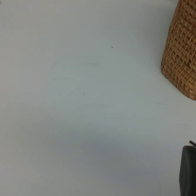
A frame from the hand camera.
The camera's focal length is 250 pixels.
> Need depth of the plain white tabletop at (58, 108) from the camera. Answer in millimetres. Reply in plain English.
The plain white tabletop at (58, 108) has a depth from the camera of 272 millimetres.
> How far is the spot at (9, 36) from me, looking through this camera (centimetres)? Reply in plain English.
Relative to the camera, the spot at (9, 36) sits at a depth of 35.8 centimetres.
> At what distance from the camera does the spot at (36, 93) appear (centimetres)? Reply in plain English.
Along the camera's viewing axis, the spot at (36, 93) is 28.5 centimetres out.
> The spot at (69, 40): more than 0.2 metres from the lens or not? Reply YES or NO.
YES
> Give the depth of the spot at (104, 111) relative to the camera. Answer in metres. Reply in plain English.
The spot at (104, 111) lies at roughly 0.275 metres from the camera.
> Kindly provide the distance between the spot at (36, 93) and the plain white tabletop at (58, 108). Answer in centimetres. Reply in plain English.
The direct distance between the spot at (36, 93) and the plain white tabletop at (58, 108) works out to 3.4 centimetres.
